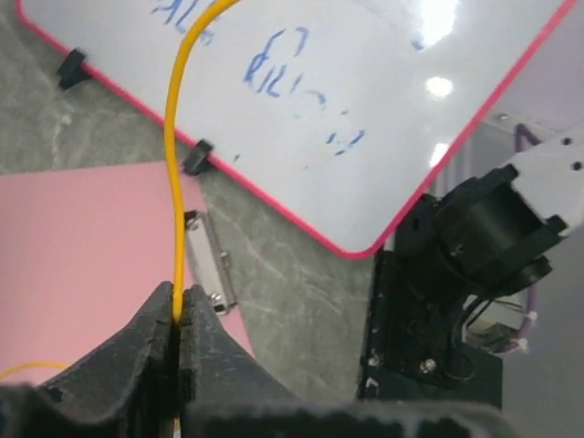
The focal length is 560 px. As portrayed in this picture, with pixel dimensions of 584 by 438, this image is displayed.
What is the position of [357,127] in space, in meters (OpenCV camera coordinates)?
(0.051, -0.074, 0.464)

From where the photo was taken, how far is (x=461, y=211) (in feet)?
1.419

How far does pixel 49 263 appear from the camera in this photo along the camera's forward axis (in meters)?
0.418

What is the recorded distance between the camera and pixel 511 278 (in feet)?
1.395

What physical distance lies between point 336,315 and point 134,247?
0.185 meters

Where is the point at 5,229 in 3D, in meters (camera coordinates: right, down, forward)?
(-0.232, 0.008, 0.420)

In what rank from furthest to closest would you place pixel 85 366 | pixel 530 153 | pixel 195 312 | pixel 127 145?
pixel 127 145 > pixel 530 153 > pixel 195 312 > pixel 85 366

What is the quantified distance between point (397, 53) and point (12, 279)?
34.8cm

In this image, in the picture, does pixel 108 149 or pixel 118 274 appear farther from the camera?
pixel 108 149

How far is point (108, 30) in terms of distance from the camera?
19.47 inches

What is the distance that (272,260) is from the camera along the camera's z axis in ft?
1.635

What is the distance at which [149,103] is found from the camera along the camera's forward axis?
1.629ft

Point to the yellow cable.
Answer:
(170, 147)

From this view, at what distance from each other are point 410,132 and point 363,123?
0.036m

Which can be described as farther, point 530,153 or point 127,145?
point 127,145

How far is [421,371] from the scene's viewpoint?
484 millimetres

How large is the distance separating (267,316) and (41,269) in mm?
189

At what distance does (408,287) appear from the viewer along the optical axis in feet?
1.701
